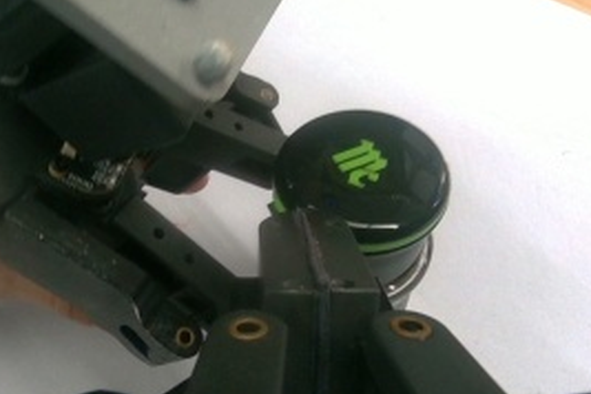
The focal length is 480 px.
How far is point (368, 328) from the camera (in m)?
0.086
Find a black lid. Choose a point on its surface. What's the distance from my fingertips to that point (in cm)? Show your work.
Where the fingertips would meet: pixel (294, 251), depth ≈ 11.2 cm
Black lid: pixel (361, 171), depth ≈ 11.1 cm
Ahead = object depth - fingertip depth = 11.1 - 11.2 = -0.1 cm
Right of the fingertips ≈ 1.6 cm
Down from the fingertips ≈ -1.8 cm
Total distance = √(ahead² + right² + down²) = √((-0.1)² + 1.6² + (-1.8)²) = 2.4 cm
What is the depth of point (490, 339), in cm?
19.1
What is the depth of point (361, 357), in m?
0.090
